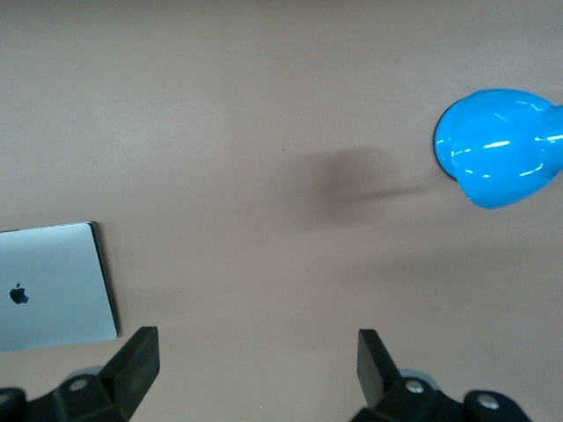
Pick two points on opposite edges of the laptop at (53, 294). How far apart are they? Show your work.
Real size ≈ 21.1 cm
Edge pixels: (46, 227), (59, 345)
Size in the image = √((59 − 46)² + (345 − 227)²) = 119 px
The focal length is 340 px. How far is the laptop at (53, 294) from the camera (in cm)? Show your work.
Distance = focal length × real size ÷ size in the image = 340 × 21.1 ÷ 119 = 60.3 cm
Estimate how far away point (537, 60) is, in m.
0.524
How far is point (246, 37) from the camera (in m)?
0.521
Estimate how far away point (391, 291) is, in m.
0.582
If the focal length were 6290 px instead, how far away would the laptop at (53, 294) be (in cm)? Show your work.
Distance = focal length × real size ÷ size in the image = 6290 × 21.1 ÷ 119 = 1115.3 cm
